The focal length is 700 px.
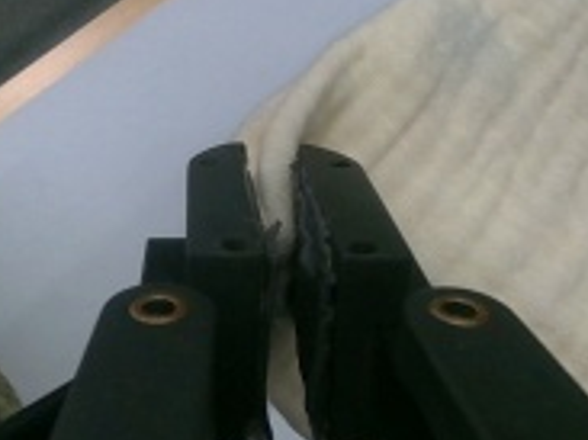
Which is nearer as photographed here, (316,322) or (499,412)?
(499,412)

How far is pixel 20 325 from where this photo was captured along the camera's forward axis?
0.937 ft

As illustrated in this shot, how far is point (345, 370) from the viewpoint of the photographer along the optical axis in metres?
0.088

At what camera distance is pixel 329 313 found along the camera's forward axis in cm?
8.6

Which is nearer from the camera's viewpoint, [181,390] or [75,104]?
[181,390]

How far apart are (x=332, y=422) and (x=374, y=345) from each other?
12mm

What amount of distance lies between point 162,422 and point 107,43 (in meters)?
0.344

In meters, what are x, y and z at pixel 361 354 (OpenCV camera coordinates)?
(0.008, 0.017, 0.087)

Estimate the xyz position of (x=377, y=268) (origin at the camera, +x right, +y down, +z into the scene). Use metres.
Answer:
(0.010, 0.006, 0.084)

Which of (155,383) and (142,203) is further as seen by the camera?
(142,203)

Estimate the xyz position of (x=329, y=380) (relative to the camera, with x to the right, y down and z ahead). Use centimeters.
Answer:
(0.4, 2.0, 8.9)

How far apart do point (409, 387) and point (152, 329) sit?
0.028 meters

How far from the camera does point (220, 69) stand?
352 mm

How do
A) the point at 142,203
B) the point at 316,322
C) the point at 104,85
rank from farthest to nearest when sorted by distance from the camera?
1. the point at 104,85
2. the point at 142,203
3. the point at 316,322

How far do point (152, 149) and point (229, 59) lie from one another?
6.5 centimetres

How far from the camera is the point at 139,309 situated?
77 millimetres

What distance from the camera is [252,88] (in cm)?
34.3

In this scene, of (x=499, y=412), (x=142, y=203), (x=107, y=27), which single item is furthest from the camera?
(x=107, y=27)

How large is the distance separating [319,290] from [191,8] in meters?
0.320

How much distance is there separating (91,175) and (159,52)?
8.1 centimetres

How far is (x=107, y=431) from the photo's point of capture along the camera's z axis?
0.059 metres

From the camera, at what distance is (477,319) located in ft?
0.259

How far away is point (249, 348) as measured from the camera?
0.086m
